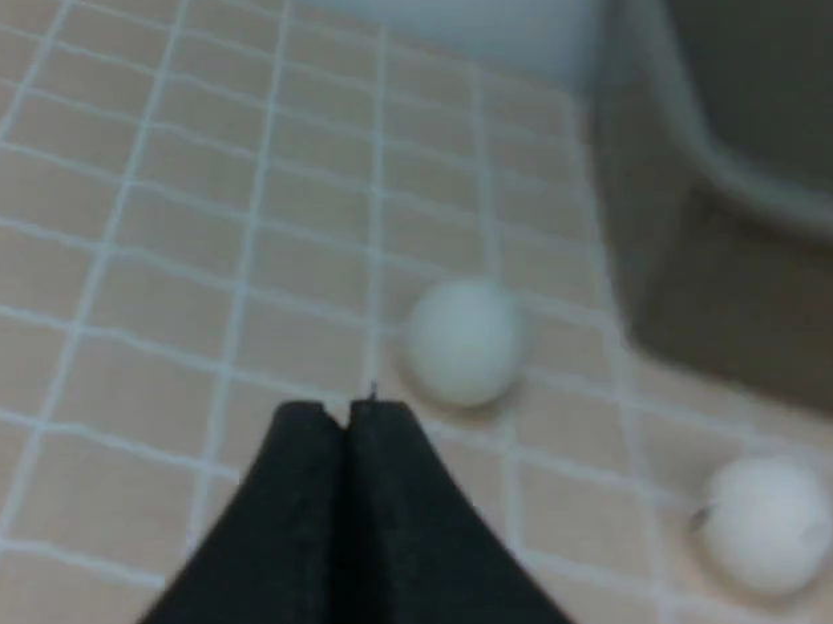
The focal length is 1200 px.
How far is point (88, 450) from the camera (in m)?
0.323
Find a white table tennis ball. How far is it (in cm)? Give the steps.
Location: (464, 344)
Edge pixels: (464, 279), (464, 406)
Size in the image = 406 - 279 = 127 px
Actual size ≈ 4.0 cm
Distance = focal length * actual size / size in the image = 1200 * 4.0 / 127 = 37.8 cm
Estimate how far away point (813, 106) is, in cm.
58.0
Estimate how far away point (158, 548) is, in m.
0.306
